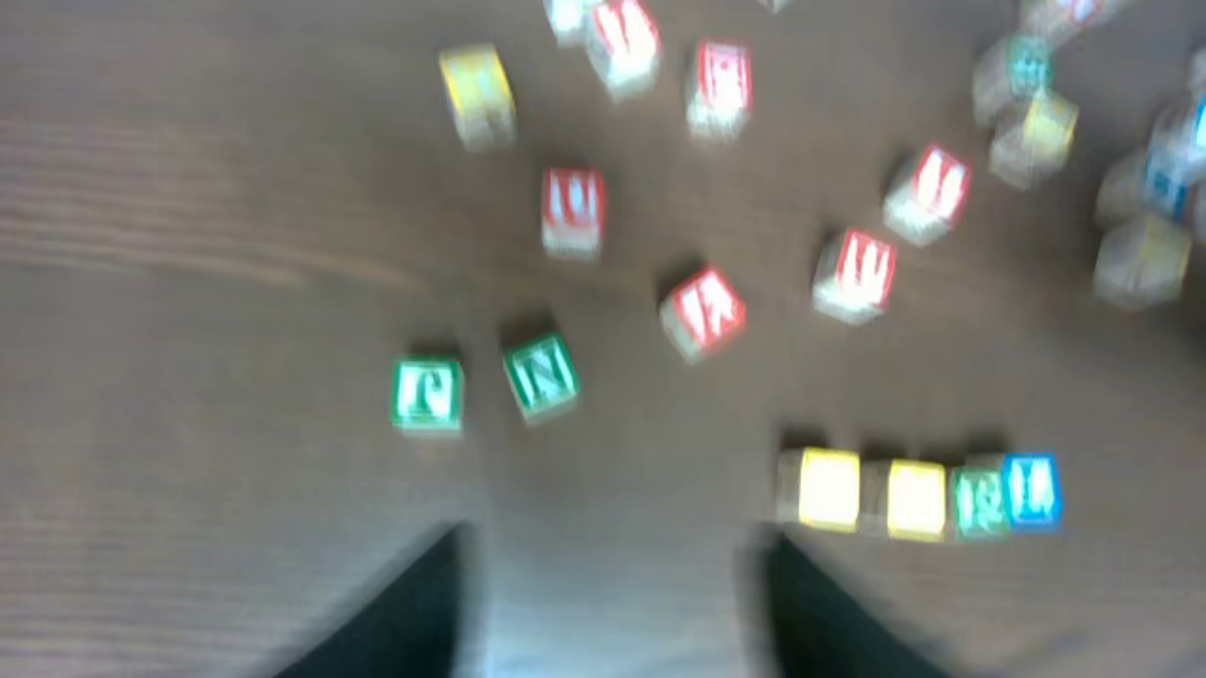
**Quick one: is the green-lettered cube at <428, 379> under 0.57 inches wide? Write 1 for yes and 0 for no.**
0

**how far away is the yellow cube at <914, 477> from the camera in this shot
A rough figure will do. Don't use digits.**
Twelve inches.

**Say the depth of the red-faced cube at <701, 307>. A rough figure will do. Don't use digits.**
Twelve inches.

